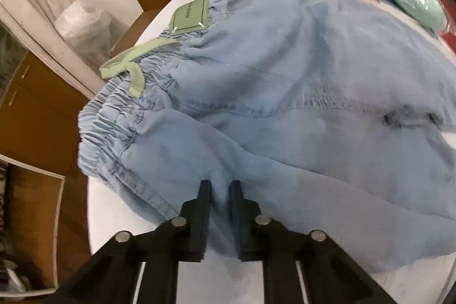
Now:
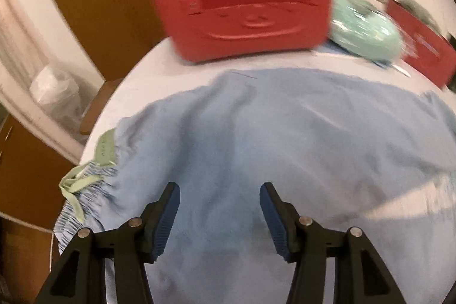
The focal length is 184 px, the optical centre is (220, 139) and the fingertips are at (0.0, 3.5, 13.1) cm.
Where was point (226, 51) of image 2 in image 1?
out of view
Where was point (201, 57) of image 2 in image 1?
out of view
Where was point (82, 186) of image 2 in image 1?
[148, 49]
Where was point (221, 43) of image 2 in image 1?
out of view
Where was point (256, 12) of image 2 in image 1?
out of view
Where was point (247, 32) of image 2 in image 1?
out of view
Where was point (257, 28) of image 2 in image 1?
out of view
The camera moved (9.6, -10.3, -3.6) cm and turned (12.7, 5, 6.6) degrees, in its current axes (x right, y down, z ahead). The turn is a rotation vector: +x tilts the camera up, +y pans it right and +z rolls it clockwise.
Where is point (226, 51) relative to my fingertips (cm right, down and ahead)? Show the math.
Same point in image 1: out of view, so can't triangulate
Estimated depth ≈ 29.6 cm
Right of the camera ≈ 1.1 cm
Down from the camera ≈ -15.5 cm
From the fingertips = (right, down, depth) - fingertips = (1.1, -15.5, 29.6) - (0.0, 3.5, 13.1) = (1.1, -19.0, 16.5) cm
Between the fingers? no
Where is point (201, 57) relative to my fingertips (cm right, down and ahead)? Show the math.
Same point in image 1: out of view, so can't triangulate
Estimated depth ≈ 30.0 cm
Right of the camera ≈ -3.3 cm
Down from the camera ≈ -14.6 cm
From the fingertips = (right, down, depth) - fingertips = (-3.3, -14.6, 30.0) - (0.0, 3.5, 13.1) = (-3.3, -18.1, 16.9) cm
Between the fingers? no
